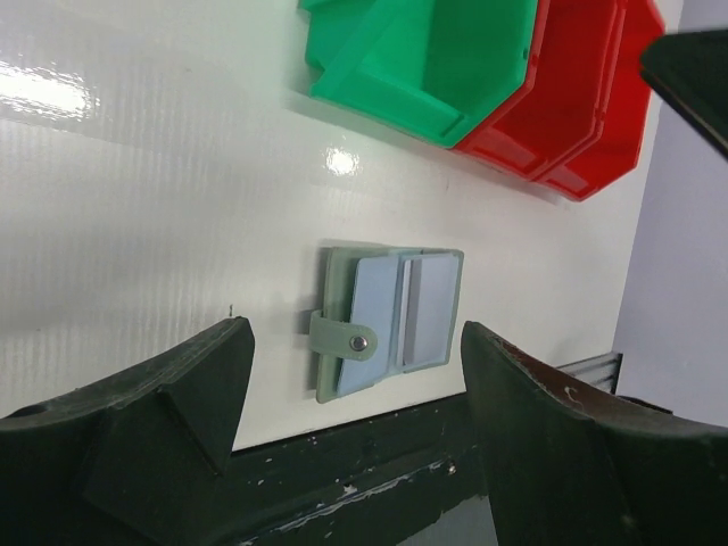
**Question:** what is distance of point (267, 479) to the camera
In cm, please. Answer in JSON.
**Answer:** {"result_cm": 29.3}

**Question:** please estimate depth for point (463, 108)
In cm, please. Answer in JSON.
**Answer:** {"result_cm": 29.9}

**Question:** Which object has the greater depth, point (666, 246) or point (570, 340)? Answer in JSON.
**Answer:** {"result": "point (666, 246)"}

